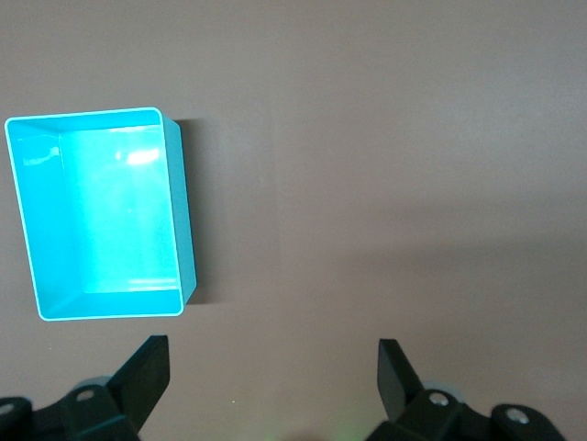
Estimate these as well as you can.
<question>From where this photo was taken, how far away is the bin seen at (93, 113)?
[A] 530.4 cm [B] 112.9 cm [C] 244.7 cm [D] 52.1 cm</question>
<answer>[D]</answer>
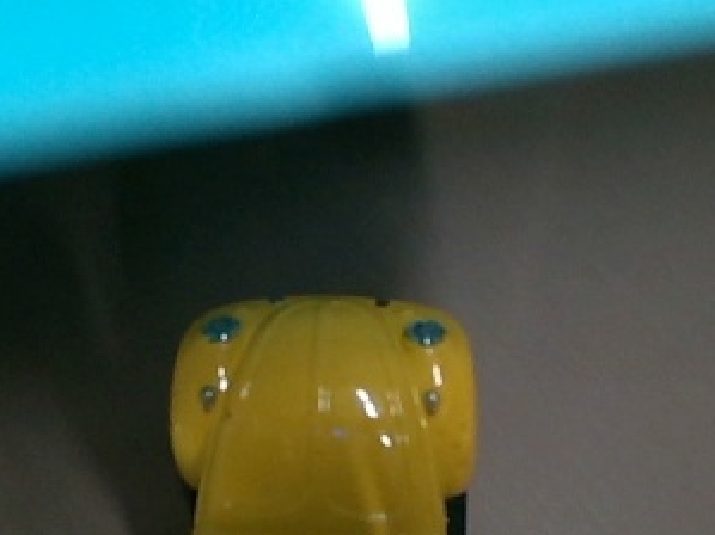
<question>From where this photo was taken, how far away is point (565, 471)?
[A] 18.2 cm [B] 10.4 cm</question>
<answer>[A]</answer>
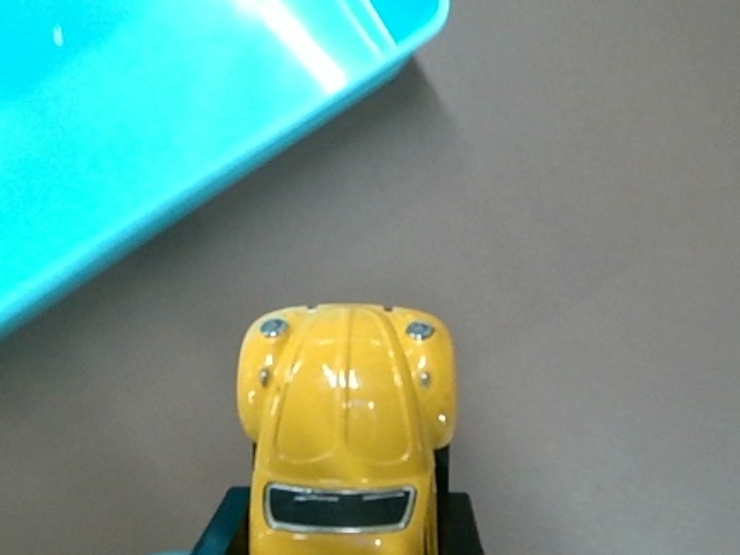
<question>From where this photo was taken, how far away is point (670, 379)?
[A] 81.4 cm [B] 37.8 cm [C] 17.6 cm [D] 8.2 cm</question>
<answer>[B]</answer>
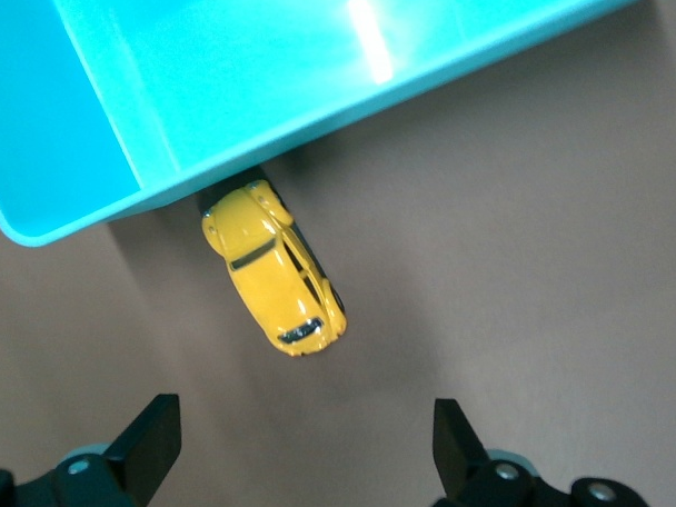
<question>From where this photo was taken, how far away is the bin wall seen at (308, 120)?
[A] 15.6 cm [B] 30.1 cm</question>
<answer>[A]</answer>
